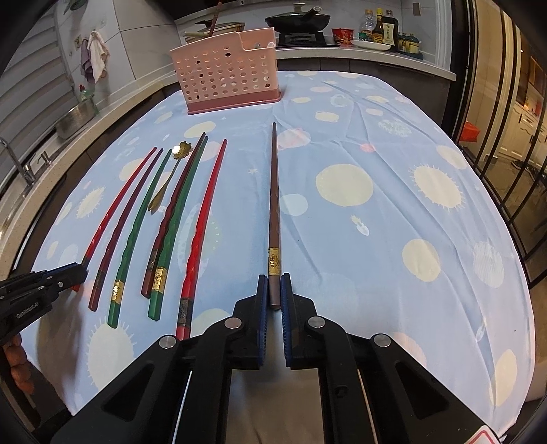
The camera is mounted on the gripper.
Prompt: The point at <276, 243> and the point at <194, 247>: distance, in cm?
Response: 6.2

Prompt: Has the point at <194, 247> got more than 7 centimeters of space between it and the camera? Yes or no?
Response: Yes.

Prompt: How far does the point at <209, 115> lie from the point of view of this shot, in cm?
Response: 32.5

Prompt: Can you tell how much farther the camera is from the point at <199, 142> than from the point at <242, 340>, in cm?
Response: 18.9

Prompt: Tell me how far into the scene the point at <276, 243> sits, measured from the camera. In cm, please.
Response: 14.7

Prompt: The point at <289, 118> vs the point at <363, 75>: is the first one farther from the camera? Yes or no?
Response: No.

